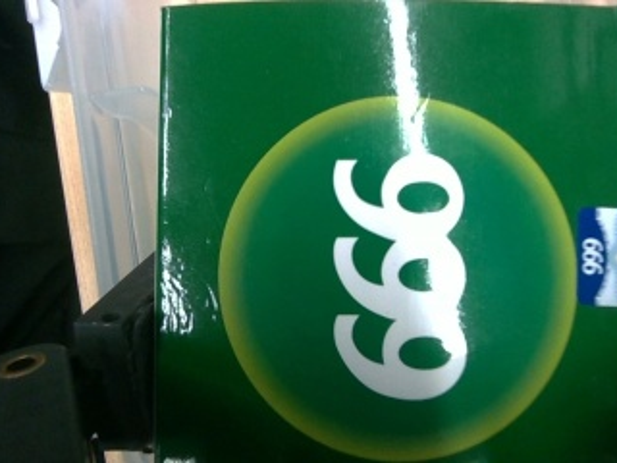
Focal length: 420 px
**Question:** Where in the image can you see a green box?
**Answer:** (396,232)

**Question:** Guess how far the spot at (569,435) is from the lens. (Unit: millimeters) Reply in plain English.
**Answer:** I'd say 60 mm.

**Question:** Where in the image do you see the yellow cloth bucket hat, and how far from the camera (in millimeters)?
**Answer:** I'd need a view that shows the yellow cloth bucket hat, and this one doesn't.

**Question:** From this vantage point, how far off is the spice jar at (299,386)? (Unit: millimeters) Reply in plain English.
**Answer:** I can't find the spice jar in this picture.

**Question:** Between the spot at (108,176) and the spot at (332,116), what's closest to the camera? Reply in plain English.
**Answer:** The spot at (332,116) sits closer.

